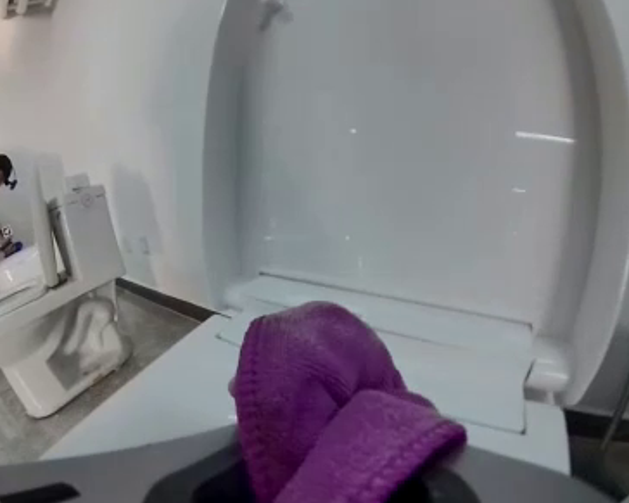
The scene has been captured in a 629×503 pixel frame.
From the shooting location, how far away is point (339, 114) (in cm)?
25.5

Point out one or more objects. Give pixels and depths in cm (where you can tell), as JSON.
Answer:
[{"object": "cloth", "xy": [322, 431]}, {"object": "raised lid", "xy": [432, 120], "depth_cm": 21.6}]

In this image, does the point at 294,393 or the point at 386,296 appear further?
the point at 386,296

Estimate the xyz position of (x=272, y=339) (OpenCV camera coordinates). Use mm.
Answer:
(-15, 31, 89)

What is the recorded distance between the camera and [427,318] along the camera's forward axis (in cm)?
22.4

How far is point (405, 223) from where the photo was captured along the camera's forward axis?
0.794ft

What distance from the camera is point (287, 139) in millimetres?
284

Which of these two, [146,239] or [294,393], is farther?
[146,239]

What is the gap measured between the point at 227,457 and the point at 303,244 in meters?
0.246

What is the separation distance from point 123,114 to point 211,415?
1448 millimetres

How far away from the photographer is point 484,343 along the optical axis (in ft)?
0.623

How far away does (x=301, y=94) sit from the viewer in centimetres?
26.8

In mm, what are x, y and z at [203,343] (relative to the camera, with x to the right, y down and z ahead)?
(-128, 102, 272)

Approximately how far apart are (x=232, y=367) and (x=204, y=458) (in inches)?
7.47

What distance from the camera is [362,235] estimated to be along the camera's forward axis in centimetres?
26.5

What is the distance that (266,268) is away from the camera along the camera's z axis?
0.329m

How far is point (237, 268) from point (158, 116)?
3.176 ft

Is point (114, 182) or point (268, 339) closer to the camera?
point (268, 339)
